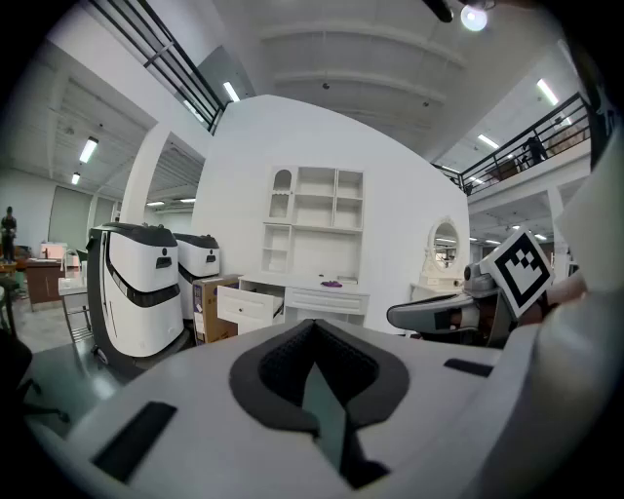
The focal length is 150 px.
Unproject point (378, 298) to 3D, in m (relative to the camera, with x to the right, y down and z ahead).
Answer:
(0.757, 0.556, 1.526)

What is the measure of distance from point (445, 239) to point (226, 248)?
9.197 ft

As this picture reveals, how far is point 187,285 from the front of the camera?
3.626ft

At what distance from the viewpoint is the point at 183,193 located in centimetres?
314.2

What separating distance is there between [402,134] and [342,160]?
114.4 centimetres

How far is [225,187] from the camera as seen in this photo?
5.693 feet

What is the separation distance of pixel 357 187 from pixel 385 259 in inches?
34.79

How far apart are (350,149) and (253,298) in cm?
193.7

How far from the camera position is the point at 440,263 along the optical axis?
148.4 cm

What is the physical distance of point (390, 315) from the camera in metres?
0.167

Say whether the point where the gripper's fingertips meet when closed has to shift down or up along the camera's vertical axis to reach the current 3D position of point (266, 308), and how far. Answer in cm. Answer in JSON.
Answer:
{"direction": "down", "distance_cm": 27.8}

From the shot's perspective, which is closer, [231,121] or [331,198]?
[331,198]

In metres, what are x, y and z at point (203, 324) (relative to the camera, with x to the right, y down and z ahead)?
(-0.890, 0.617, 0.976)

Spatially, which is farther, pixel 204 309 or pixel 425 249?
pixel 425 249

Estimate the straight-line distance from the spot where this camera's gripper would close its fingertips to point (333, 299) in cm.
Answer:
93.8

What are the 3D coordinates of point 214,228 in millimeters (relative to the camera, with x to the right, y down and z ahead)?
(-1263, -274, 1721)

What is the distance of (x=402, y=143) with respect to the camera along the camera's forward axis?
163.9 cm

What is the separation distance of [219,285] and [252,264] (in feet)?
1.714

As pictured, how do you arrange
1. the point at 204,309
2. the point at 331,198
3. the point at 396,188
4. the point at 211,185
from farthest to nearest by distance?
the point at 211,185 → the point at 396,188 → the point at 331,198 → the point at 204,309

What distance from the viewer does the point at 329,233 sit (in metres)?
1.598

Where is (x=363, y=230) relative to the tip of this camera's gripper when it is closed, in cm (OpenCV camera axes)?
(47.8, -23.1, 122.3)

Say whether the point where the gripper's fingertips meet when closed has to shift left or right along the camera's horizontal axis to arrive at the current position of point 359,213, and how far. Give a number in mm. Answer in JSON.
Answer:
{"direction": "right", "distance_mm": 490}

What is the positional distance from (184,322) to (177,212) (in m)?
4.361

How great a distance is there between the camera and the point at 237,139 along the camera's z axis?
1.763 metres

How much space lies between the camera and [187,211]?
11.850 ft

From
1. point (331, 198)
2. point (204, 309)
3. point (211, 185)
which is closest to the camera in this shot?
point (204, 309)

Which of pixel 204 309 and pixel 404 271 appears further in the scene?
pixel 404 271
